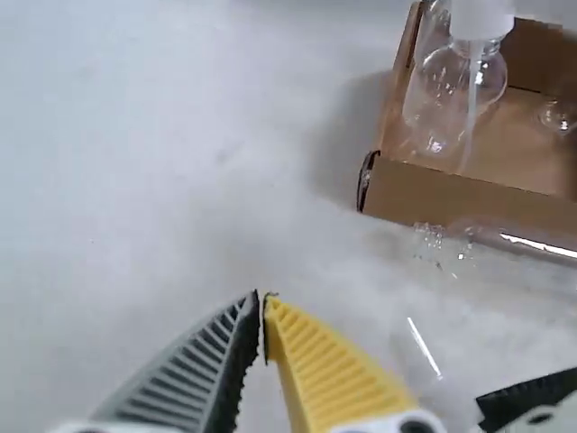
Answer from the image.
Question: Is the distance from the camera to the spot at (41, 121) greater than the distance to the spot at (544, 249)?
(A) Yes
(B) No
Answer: A

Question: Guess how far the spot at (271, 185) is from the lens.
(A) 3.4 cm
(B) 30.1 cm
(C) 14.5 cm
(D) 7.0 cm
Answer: B

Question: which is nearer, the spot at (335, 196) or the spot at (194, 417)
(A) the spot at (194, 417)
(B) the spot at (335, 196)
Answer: A

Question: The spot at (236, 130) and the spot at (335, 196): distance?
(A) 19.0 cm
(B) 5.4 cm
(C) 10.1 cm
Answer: C

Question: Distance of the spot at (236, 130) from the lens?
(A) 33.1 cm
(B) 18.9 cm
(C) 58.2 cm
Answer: A

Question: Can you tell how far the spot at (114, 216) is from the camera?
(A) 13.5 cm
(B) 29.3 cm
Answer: B

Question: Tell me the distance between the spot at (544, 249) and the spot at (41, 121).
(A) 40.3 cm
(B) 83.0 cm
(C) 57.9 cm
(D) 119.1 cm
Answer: A

